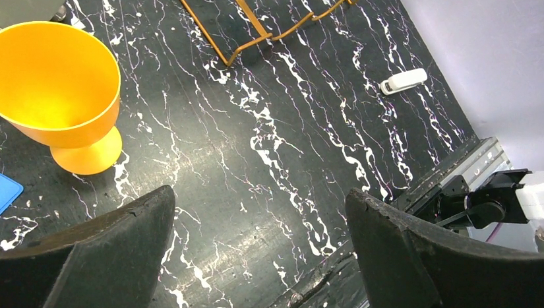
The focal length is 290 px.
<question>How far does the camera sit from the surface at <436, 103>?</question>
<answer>65.0 cm</answer>
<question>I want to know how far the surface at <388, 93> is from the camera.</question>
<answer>57.6 cm</answer>
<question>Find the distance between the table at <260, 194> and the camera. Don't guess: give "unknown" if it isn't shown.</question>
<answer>41.4 cm</answer>
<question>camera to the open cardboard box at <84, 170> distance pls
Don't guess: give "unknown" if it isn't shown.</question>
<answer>unknown</answer>
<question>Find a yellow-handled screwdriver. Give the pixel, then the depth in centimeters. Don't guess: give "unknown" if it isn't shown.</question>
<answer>unknown</answer>
